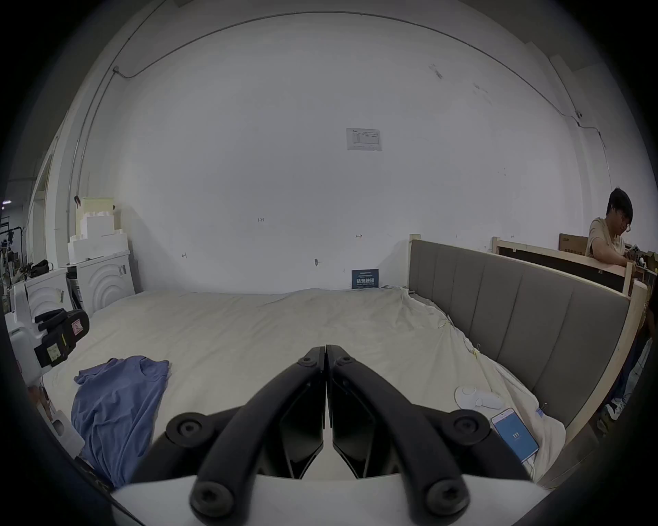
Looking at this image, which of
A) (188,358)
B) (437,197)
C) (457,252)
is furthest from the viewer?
(437,197)

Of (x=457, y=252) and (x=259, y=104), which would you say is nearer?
(x=457, y=252)

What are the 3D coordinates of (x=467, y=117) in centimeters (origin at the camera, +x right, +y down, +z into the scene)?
(115.7, -121.9, 103.8)

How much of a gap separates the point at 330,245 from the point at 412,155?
838 mm

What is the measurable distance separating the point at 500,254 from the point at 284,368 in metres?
1.73

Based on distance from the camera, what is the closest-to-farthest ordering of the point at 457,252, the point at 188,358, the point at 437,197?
the point at 188,358
the point at 457,252
the point at 437,197

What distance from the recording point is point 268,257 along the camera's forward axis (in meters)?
1.21

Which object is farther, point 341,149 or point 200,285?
point 200,285

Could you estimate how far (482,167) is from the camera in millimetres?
1126

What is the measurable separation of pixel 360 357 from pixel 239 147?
4.497ft

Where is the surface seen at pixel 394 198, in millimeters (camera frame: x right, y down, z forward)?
(424, -419, 1171)

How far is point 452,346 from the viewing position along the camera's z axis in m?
0.51

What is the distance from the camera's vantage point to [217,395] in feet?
1.23

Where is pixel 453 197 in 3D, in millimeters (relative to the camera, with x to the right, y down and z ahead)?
(900, -482, 1175)

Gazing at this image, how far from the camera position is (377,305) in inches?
35.71

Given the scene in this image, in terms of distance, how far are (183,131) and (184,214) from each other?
68.9 cm

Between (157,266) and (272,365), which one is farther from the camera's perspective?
(157,266)

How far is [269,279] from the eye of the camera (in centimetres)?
123.7

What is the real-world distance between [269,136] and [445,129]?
1285mm

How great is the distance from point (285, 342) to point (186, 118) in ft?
5.74

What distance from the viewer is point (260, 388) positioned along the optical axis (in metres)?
0.43

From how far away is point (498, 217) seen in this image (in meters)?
1.21

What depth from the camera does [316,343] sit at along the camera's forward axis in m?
0.63
